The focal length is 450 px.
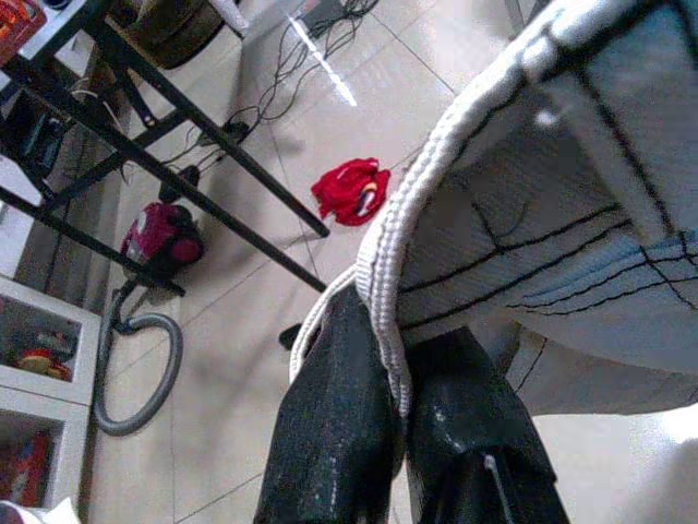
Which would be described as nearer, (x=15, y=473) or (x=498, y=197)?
(x=498, y=197)

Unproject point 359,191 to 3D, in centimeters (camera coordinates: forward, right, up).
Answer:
(110.8, 1.5, 17.8)

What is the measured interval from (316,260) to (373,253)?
107.0 centimetres

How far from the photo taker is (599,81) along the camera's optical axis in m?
0.062

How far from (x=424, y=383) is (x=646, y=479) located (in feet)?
2.484

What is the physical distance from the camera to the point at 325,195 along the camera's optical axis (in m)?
1.160

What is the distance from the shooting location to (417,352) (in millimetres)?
64

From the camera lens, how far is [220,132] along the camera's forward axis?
91.4 centimetres

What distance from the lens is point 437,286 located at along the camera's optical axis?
63 mm

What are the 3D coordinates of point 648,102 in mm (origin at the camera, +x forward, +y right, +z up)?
(64, 43, 23)

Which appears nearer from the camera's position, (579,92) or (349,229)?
(579,92)

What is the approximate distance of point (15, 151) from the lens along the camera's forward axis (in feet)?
3.476

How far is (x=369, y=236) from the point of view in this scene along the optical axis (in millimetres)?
63

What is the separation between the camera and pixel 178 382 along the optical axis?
1.216m

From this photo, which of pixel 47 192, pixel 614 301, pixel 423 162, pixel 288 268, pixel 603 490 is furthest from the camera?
pixel 47 192

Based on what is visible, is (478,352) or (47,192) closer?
(478,352)

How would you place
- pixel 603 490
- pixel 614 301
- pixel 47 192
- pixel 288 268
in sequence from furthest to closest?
pixel 47 192
pixel 288 268
pixel 603 490
pixel 614 301

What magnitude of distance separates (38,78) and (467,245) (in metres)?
0.699

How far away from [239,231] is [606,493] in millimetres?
708

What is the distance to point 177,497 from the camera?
1.042m

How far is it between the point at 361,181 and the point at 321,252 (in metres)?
0.208

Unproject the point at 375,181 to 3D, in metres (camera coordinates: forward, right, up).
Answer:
(1.115, 0.056, 0.204)
